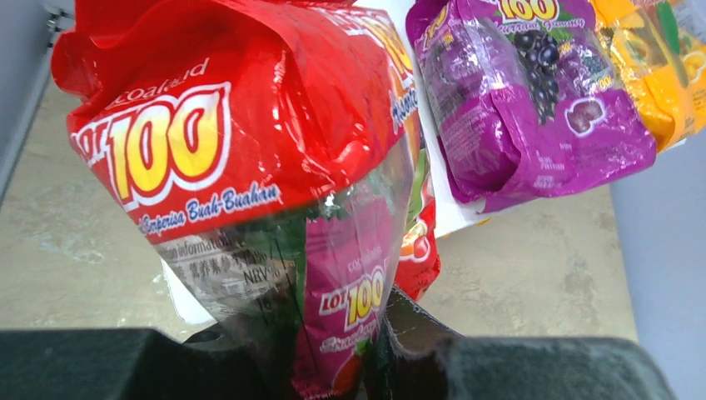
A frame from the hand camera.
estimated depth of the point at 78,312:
439 millimeters
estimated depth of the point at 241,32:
60 millimeters
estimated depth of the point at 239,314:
68 millimeters
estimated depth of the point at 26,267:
434 millimeters
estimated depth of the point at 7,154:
463 millimeters
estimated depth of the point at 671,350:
711 millimeters
